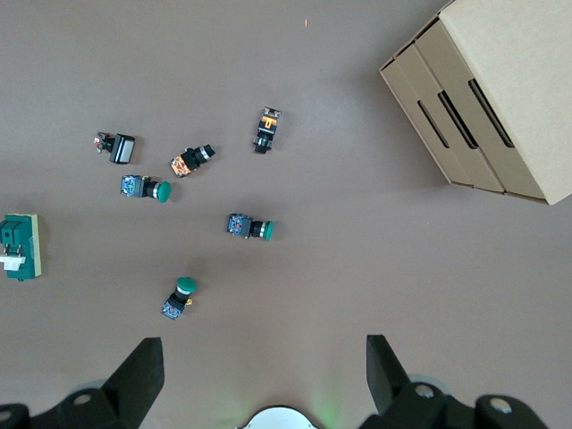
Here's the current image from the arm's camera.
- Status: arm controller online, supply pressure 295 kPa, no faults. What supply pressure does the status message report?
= 295 kPa
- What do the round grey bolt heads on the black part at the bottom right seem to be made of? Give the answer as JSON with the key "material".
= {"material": "metal"}
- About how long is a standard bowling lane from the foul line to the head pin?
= It is about 18.3 metres, or 60 feet, long.
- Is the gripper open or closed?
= It is open
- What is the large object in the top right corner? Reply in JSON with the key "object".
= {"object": "beige cabinet with drawers"}
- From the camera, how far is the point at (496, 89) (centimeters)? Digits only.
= 35.9
